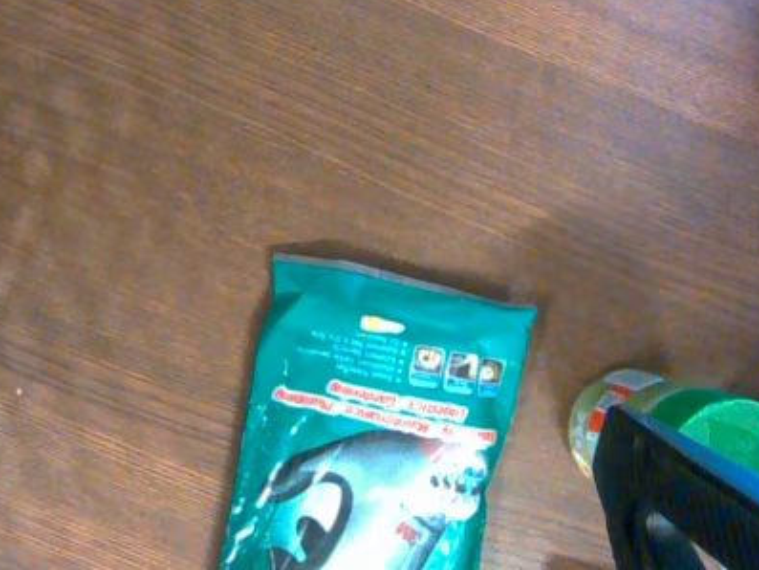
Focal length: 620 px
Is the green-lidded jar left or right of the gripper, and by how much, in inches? Relative to the jaws, the side-to-side position of the green-lidded jar is 7.1 inches to the right.
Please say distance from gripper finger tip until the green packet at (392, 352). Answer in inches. Distance from the fingertips to the green packet: 8.8 inches.
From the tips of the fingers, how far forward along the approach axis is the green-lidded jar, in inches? In the gripper's forward direction, the gap from the tips to the green-lidded jar measures 4.9 inches.
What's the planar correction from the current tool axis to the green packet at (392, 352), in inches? To line the gripper up with the green packet at (392, 352) in its own frame, it should move 2.0 inches to the right and 4.8 inches down.
